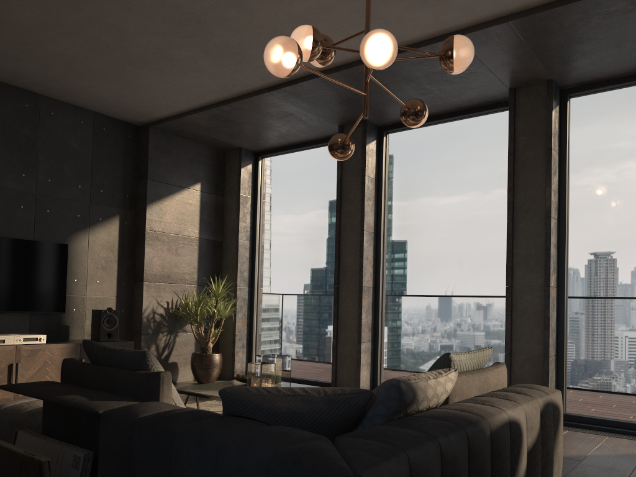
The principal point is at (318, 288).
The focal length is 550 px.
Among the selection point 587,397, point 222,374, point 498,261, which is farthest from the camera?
point 222,374

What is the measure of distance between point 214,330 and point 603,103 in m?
5.01

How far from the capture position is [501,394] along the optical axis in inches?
97.3

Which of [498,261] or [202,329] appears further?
[202,329]

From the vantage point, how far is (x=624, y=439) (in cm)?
430

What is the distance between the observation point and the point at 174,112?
5.99 meters

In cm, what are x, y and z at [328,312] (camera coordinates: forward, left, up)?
(651, -12, -28)

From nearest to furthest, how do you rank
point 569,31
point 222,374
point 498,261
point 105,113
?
1. point 569,31
2. point 498,261
3. point 105,113
4. point 222,374

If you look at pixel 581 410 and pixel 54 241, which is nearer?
pixel 581 410

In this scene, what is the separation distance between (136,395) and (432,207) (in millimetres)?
4222

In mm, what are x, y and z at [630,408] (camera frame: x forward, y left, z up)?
(4565, -2603, -995)

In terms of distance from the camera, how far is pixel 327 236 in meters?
6.57

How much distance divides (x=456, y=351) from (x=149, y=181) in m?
3.93

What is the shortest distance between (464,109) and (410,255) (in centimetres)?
157

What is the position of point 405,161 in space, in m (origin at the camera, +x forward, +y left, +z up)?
(5.96, -0.95, 1.39)

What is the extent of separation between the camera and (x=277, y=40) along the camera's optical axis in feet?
8.54

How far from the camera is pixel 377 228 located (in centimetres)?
609

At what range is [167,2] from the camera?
3.82 m

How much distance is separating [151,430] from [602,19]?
13.0ft

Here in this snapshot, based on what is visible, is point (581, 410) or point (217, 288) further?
point (217, 288)

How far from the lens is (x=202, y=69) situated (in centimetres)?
490

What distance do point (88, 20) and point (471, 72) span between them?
308 cm

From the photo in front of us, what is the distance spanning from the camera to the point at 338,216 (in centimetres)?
611
